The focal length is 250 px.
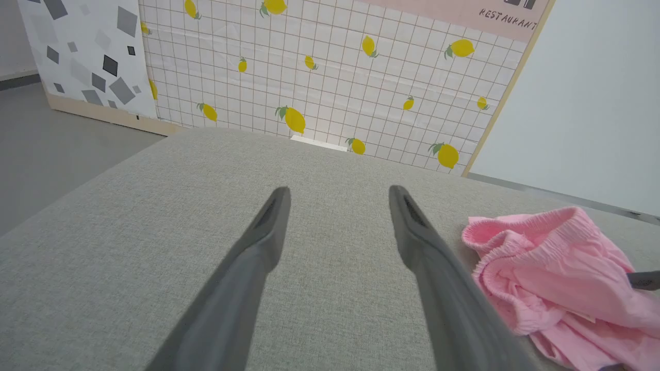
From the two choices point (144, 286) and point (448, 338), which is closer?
point (448, 338)

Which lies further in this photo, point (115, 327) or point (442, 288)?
point (115, 327)

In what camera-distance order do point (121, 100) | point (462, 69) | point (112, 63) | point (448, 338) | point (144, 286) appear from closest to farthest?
point (448, 338) < point (144, 286) < point (462, 69) < point (112, 63) < point (121, 100)

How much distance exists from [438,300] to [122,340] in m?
0.21

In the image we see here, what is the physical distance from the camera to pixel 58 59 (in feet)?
3.16

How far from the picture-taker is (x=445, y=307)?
69 millimetres

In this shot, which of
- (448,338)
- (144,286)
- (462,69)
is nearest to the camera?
(448,338)

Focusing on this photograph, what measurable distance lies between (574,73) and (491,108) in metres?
0.38

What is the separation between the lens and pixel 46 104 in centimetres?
115.4

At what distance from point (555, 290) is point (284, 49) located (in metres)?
0.88

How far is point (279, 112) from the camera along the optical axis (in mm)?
952

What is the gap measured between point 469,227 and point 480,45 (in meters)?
0.72

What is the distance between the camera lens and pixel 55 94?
1057mm

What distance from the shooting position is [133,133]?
1.09 m

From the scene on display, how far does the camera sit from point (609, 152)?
39.12 inches

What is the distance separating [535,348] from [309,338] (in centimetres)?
18.6

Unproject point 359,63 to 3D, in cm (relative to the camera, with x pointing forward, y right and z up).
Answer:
(82.5, 10.2, 36.9)

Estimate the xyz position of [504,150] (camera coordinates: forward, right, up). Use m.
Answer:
(1.055, 0.748, 0.108)

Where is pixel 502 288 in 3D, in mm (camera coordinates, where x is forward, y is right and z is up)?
(225, 160, -103)

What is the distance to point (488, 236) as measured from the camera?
0.28 meters

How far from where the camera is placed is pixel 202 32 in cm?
84.2

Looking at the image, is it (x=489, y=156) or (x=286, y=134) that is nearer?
(x=286, y=134)

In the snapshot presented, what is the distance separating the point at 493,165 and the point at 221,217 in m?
1.19
